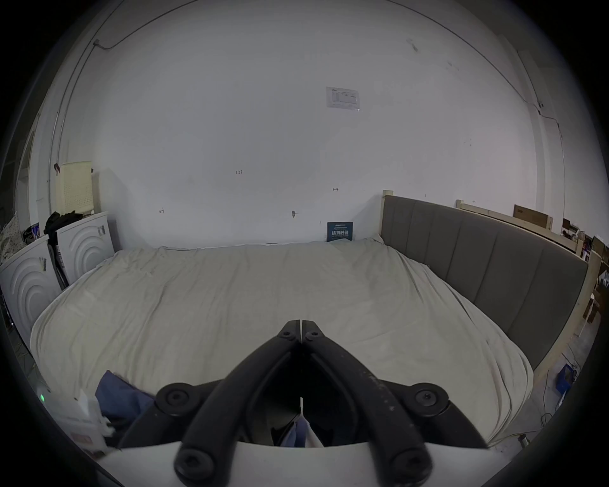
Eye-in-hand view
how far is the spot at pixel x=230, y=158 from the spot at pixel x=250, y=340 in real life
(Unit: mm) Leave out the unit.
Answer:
1046
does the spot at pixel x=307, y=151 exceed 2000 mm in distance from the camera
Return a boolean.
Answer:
false
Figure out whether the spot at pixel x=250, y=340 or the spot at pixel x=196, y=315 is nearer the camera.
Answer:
spot at pixel x=250, y=340
